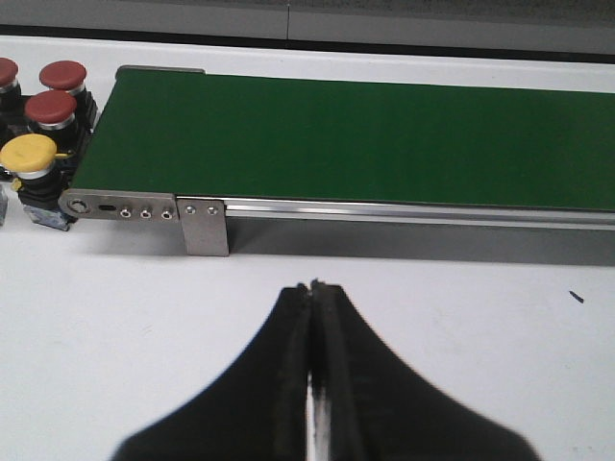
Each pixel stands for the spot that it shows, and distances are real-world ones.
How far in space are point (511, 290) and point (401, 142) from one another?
0.496 feet

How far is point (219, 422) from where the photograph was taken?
0.063 m

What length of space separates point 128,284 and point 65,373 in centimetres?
7.4

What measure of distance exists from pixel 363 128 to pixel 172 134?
6.23 inches

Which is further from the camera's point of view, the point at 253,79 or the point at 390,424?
the point at 253,79

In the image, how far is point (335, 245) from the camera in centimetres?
40.6

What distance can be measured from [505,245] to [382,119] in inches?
6.12

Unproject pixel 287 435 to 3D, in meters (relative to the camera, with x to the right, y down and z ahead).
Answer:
(-0.003, 0.029, 0.062)

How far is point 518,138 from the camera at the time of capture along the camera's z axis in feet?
1.330

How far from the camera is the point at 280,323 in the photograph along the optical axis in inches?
3.91

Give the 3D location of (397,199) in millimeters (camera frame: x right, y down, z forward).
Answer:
(66, -7, 350)

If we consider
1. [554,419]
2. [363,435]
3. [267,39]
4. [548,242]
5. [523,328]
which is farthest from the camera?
[267,39]

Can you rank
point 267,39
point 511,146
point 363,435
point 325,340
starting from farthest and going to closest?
point 267,39 > point 511,146 > point 325,340 > point 363,435

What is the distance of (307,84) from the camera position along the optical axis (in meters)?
0.437

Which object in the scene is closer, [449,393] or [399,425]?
[399,425]

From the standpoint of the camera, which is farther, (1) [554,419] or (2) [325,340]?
(1) [554,419]

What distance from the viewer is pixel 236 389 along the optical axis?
7.2 centimetres

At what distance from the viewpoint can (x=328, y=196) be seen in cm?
34.8

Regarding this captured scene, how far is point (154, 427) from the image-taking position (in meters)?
0.061

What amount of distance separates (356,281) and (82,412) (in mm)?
213

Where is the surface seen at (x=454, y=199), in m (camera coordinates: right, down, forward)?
(0.109, -0.007, 0.354)

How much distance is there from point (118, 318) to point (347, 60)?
1.333 feet

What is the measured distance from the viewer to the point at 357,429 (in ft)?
0.208
